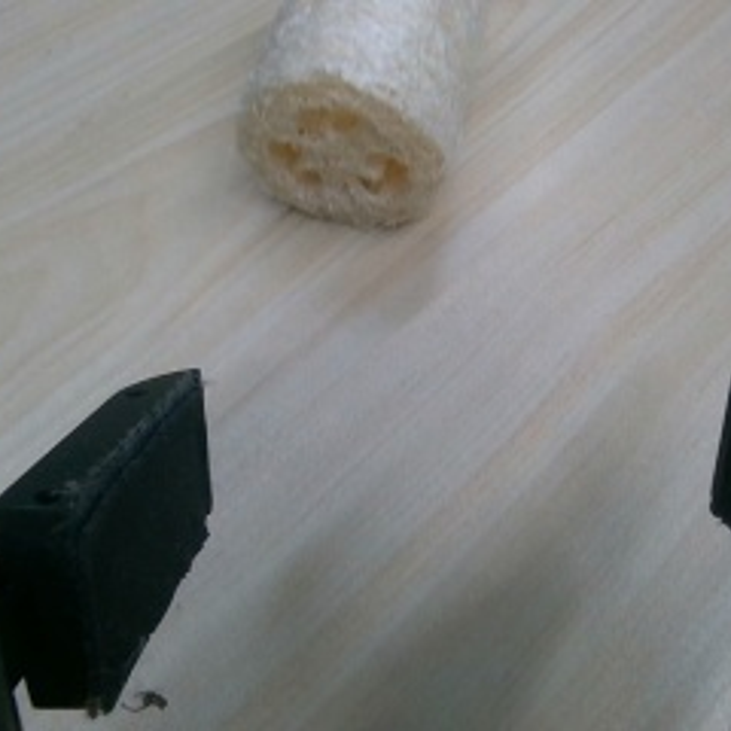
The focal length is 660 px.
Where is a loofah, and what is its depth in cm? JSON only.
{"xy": [360, 92], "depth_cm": 12.3}
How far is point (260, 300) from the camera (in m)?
0.15
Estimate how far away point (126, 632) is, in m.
0.07
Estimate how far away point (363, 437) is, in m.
0.14
